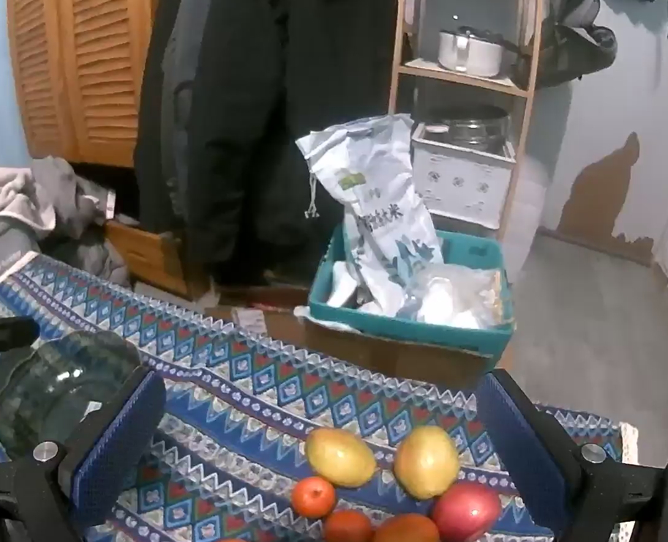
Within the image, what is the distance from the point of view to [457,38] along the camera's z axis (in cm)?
64.4

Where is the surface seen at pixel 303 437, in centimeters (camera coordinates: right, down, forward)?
(-3.4, 19.6, 41.3)

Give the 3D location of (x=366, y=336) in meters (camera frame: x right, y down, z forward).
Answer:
(0.054, 0.108, 0.620)

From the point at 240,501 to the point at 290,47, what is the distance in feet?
2.258

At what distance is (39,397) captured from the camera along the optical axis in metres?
0.401

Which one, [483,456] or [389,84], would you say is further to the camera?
[389,84]

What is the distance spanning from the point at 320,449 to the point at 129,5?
3.014ft

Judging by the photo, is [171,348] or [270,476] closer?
[270,476]

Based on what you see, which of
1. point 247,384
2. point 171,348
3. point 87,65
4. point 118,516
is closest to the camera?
point 118,516

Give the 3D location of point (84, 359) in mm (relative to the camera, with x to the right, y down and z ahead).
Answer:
(-356, 129, 447)

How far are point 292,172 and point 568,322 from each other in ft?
3.363

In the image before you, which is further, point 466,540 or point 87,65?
point 87,65

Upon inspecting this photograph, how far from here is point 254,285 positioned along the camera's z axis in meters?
0.998

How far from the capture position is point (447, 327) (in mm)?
579

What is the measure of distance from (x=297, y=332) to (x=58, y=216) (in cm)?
71.6

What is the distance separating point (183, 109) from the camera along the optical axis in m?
0.625

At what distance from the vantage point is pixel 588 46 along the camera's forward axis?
52.9 centimetres

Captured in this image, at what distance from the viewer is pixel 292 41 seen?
581 mm

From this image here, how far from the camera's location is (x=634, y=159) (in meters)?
1.175

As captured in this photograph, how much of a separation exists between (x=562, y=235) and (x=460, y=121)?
1053mm

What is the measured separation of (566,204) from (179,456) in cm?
167.3

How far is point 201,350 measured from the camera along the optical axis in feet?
1.626

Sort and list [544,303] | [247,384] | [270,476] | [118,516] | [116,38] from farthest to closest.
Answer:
[544,303]
[116,38]
[247,384]
[270,476]
[118,516]
